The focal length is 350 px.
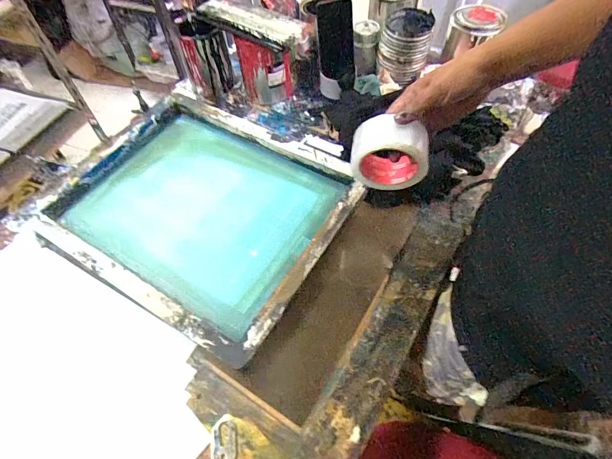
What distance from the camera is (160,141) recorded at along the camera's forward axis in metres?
0.745

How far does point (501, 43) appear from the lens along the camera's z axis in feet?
1.347

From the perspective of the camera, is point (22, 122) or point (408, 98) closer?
point (408, 98)

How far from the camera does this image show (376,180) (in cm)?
50.8

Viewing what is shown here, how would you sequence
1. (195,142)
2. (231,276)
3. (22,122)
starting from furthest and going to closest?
(22,122) → (195,142) → (231,276)

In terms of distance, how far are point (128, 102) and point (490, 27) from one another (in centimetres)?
210.9

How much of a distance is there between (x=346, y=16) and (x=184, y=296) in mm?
661

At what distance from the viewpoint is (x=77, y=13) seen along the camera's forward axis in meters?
1.975

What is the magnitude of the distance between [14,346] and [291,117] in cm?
68.6

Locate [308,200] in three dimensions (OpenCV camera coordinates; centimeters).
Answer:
(0.4, -5.5, 66.0)

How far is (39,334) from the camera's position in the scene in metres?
0.624

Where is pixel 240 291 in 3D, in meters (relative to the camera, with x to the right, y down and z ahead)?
(-0.105, 0.101, 0.560)

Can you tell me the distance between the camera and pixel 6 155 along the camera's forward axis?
49.76 inches

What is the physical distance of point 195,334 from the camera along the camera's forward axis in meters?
0.498

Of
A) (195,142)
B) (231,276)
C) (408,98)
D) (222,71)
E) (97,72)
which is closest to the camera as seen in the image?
(408,98)

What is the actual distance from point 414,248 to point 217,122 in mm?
488

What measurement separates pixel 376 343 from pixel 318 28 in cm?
64.0

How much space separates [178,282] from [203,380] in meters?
0.156

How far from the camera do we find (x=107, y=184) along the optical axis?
0.680 metres

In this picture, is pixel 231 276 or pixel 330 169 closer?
pixel 231 276

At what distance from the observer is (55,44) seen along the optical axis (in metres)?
2.164

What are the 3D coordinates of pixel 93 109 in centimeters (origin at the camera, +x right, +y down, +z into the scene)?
(-125.8, -70.9, 205.4)

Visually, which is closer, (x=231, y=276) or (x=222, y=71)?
(x=231, y=276)
